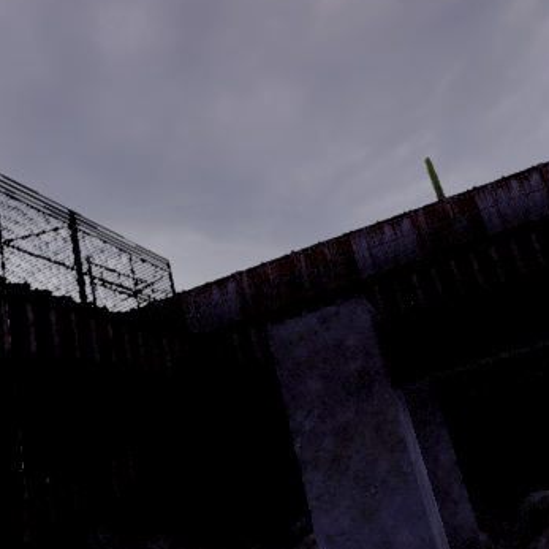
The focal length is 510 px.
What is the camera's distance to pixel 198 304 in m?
17.3

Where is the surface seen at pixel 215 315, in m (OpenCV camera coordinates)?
(-1.80, 1.43, 16.93)

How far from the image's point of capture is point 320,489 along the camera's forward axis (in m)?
2.65

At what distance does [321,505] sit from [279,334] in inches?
38.3

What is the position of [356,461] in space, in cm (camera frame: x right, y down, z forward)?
(45, 101, 262)

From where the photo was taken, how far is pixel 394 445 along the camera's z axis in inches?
101

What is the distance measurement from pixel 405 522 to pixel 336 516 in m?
0.37

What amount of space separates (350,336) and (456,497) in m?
5.27

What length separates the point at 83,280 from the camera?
11.7 m

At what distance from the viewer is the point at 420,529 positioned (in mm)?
2415

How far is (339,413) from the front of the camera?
2.72m

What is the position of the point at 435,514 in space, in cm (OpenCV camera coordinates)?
(94, 140, 274)

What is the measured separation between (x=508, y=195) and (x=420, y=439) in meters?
10.1

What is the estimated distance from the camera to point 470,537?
21.3 feet

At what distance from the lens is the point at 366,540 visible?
2495 mm

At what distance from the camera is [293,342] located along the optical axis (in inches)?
115
